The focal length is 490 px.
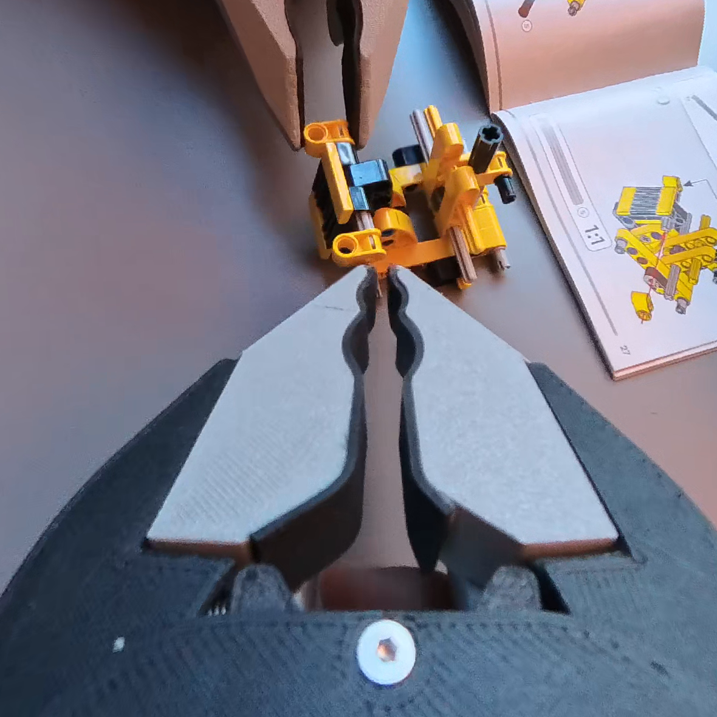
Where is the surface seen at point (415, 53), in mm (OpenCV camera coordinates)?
(26, -140, 209)

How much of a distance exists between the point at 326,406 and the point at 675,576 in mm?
55

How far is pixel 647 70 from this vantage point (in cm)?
20.0

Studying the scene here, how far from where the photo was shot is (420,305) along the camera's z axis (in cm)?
11.2

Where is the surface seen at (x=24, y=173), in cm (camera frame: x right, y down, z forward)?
(-13.2, -7.5, 19.6)

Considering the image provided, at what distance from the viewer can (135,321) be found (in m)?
0.178

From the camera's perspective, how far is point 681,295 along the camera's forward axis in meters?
0.172

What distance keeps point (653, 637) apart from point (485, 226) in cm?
12.8

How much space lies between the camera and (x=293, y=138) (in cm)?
14.7

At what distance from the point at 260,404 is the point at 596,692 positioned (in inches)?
2.39

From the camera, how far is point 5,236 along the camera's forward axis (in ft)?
0.618

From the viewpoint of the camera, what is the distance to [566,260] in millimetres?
176

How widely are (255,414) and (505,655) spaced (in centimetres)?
5.1

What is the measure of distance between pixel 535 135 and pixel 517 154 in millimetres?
12

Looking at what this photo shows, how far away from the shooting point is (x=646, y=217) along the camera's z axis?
0.180m

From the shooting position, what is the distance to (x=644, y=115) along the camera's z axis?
0.625 ft

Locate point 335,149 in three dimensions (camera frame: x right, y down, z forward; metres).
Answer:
(-0.007, -0.065, 0.146)
